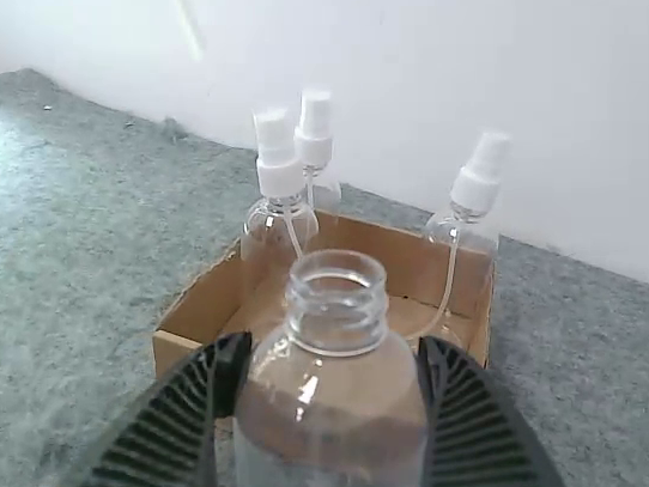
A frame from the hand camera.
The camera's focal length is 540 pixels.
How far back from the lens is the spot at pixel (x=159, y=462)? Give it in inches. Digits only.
3.5
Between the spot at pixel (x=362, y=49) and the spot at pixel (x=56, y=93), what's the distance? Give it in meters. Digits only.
0.373
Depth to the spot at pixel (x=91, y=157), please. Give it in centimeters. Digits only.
50.4
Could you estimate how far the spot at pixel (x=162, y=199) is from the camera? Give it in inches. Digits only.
17.7
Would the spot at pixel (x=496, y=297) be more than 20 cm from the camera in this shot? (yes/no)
Yes.
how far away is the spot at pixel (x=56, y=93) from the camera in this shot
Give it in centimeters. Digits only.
62.2
